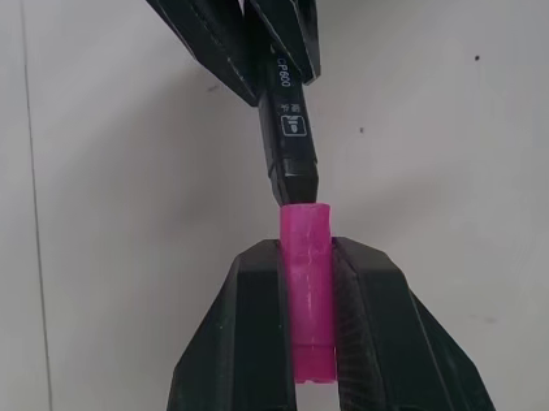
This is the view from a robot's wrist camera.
Q1. Tell me the distance from the camera to the point at (173, 1). (in centimetres) Reply in plain English.
A1. About 10.0 cm from the camera.

Q2. Find the depth of the cap at (307, 290). (in centimetres) Reply in plain English.
A2. Around 9.2 cm.

Q3. What depth does the camera see the point at (30, 255) at in centimetres? Reply in plain English.
A3. The depth is 26.3 cm.

Q4. Need the farther of the point at (47, 224) and the point at (232, 53) from the camera. Reply in plain English.
A4. The point at (47, 224) lies farther out.

Q5. How far away from the viewer does the point at (508, 329) sit in centimetres? Reply in plain English.
A5. About 14.2 cm.

